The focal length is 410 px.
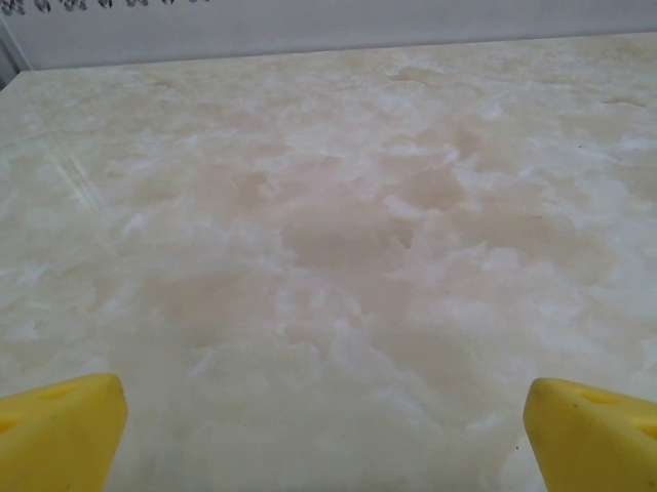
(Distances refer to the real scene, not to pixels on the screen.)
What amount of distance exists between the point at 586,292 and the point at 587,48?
0.279 metres

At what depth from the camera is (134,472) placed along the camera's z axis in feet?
0.488

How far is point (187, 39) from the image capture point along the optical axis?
39.3cm

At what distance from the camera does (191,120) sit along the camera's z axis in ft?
1.011

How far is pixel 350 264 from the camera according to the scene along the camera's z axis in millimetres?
207

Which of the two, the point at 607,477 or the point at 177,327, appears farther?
the point at 177,327

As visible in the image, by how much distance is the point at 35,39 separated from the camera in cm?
38.3

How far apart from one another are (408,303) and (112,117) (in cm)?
27.6

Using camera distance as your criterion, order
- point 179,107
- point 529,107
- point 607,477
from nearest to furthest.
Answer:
point 607,477 → point 529,107 → point 179,107

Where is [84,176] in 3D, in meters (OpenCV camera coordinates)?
(-0.159, -0.049, 0.268)

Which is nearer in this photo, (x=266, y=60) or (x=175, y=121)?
(x=175, y=121)

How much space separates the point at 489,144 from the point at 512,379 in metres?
0.164

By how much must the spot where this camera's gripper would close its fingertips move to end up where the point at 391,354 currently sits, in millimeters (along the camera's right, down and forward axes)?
(29, 11, 80)

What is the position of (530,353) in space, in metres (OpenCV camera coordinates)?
(0.088, 0.044, 0.170)

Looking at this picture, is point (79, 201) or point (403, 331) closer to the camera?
point (403, 331)

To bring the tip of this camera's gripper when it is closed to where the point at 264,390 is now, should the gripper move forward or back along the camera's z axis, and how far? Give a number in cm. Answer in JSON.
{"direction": "forward", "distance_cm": 7.3}

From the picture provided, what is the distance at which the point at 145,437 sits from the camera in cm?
15.7

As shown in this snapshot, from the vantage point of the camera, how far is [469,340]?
17.6 cm

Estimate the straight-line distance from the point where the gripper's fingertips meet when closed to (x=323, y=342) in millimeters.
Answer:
85

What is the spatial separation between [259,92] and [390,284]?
0.215 metres

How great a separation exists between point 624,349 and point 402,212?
0.120 meters

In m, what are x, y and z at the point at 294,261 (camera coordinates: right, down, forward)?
(-0.014, 0.006, 0.210)

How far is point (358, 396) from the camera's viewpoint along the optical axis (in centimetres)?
16.3

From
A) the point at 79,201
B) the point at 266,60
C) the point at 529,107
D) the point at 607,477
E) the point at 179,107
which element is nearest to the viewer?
the point at 607,477

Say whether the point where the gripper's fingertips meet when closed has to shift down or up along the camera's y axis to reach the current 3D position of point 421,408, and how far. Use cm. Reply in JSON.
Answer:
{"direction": "down", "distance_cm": 2.8}

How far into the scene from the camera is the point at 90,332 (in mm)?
189

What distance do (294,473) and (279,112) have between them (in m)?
0.248
